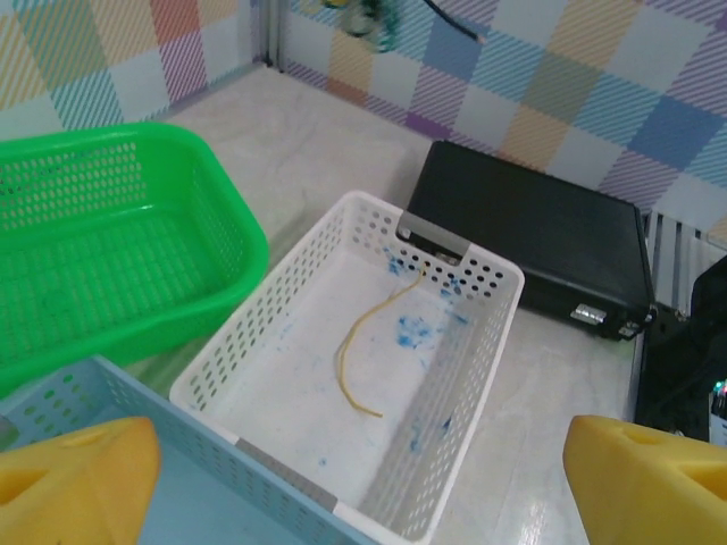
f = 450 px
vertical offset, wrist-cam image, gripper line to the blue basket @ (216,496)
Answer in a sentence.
You need 24.0cm down.
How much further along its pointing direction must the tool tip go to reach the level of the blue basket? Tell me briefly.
About 17.0cm along the axis.
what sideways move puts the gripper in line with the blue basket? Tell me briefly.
11.2cm to the left, more or less.
